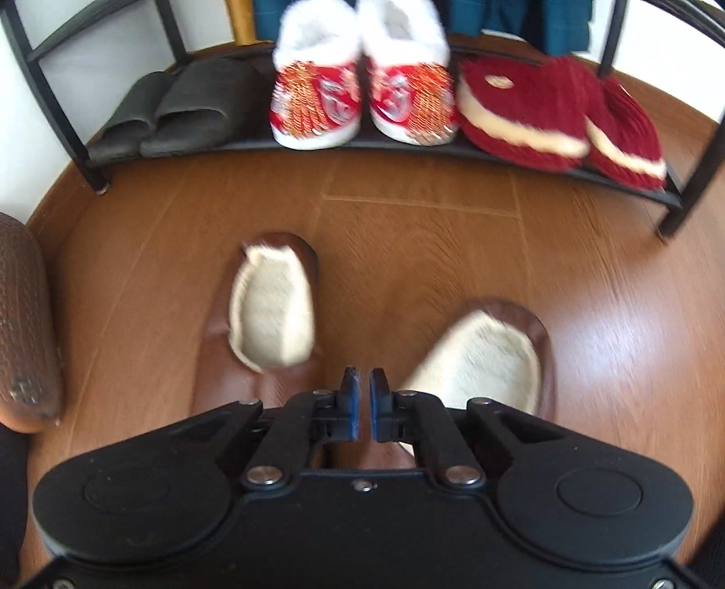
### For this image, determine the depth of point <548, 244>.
About 25.6 centimetres

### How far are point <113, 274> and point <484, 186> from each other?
About 37.6 centimetres

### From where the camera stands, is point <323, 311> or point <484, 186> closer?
Point <323, 311>

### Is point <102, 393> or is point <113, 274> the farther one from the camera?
Point <113, 274>

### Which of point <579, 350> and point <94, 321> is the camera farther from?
Point <94, 321>

